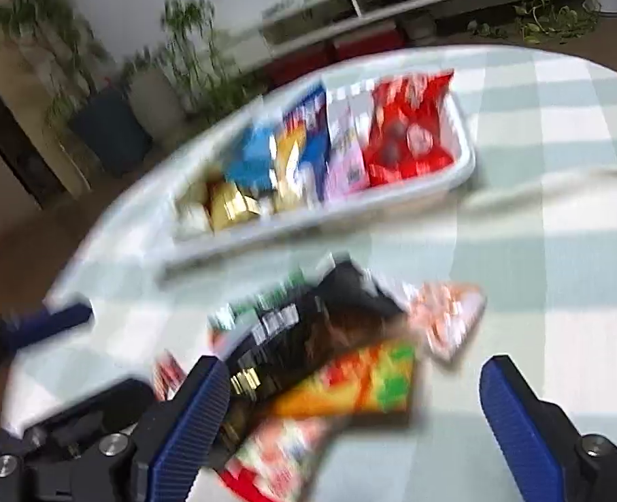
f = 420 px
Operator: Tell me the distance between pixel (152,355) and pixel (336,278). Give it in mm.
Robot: 162
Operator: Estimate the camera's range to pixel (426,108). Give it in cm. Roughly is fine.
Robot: 29
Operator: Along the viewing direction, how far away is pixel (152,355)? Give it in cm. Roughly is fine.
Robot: 28
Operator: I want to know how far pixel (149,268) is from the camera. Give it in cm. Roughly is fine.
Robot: 38
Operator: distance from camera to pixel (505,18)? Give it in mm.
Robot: 1642
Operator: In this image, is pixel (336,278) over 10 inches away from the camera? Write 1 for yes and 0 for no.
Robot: 0
